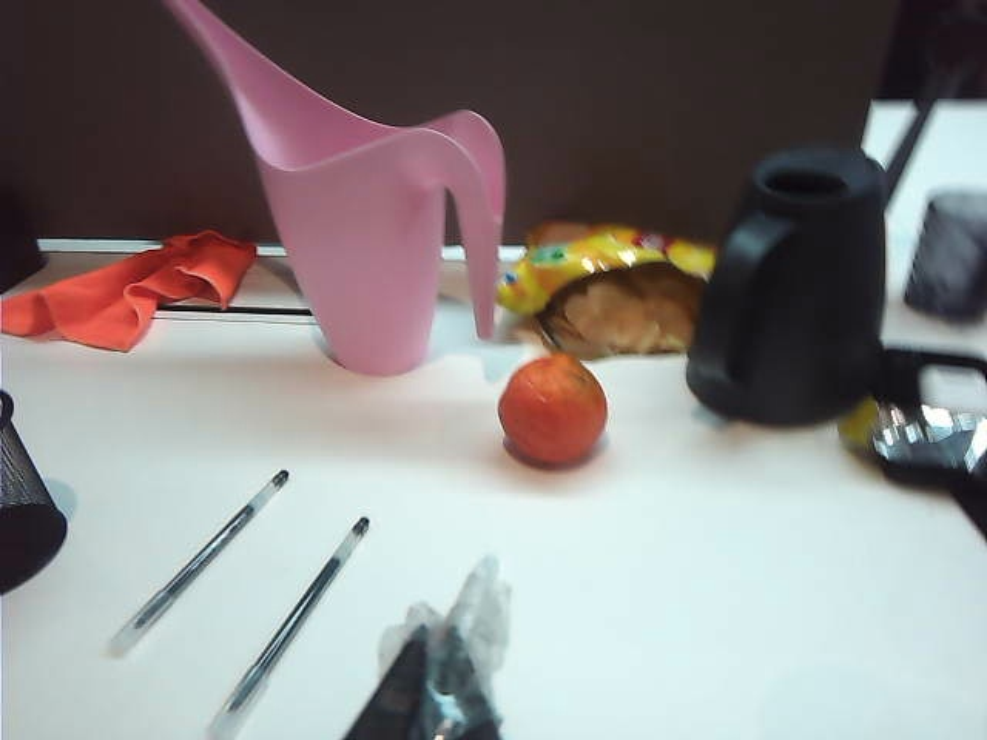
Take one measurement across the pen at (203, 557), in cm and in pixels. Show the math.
Physical size ≈ 14.8 cm
Edges: (112, 653), (286, 470)
Apparent size = √((286 − 112)² + (653 − 470)²) = 253 px
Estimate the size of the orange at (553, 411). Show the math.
Physical size ≈ 7.2 cm
Edges: (536, 359), (570, 461)
Apparent size = √((570 − 536)² + (461 − 359)²) = 108 px
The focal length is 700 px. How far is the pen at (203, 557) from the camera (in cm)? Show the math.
Distance = focal length × physical size ÷ apparent size = 700 × 14.8 ÷ 253 = 40.9 cm
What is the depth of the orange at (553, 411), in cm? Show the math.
Distance = focal length × physical size ÷ apparent size = 700 × 7.2 ÷ 108 = 46.7 cm
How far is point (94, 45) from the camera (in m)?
0.69
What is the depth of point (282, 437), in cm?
52.9
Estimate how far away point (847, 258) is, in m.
0.45
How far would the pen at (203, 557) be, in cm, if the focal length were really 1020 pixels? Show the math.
Distance = focal length × physical size ÷ apparent size = 1020 × 14.8 ÷ 253 = 59.7 cm
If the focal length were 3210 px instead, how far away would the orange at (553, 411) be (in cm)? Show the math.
Distance = focal length × physical size ÷ apparent size = 3210 × 7.2 ÷ 108 = 214.0 cm
